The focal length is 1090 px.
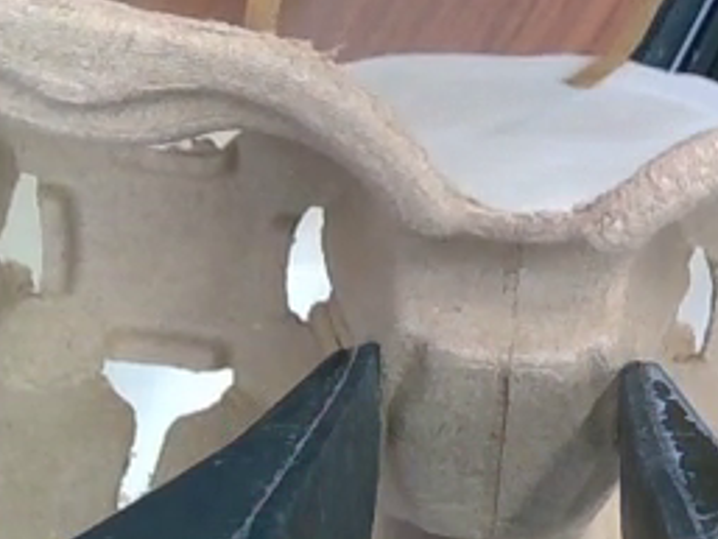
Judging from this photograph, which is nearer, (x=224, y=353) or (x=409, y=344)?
(x=409, y=344)

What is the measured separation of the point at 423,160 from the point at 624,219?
0.025 metres

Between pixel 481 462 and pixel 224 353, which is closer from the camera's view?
pixel 481 462

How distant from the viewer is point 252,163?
0.160 meters

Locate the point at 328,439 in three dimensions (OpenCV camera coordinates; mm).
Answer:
(-3, 17, 111)

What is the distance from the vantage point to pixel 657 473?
0.315 feet

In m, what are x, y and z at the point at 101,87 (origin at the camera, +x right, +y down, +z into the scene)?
(-0.029, -0.021, 0.132)

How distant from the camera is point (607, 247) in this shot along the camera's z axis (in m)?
0.129

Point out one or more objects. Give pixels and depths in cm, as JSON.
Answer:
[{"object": "tan pulp cup carrier", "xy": [487, 266], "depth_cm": 13.8}]

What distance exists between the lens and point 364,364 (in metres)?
0.136

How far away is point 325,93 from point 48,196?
5.8 cm

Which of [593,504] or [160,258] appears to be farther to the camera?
[160,258]

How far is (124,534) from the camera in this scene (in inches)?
3.50

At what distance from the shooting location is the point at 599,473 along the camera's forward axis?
0.482 ft

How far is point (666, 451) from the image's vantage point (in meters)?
0.101

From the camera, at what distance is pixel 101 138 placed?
0.140m

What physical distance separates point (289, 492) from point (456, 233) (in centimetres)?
4.7

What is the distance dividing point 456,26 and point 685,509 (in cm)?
45.0
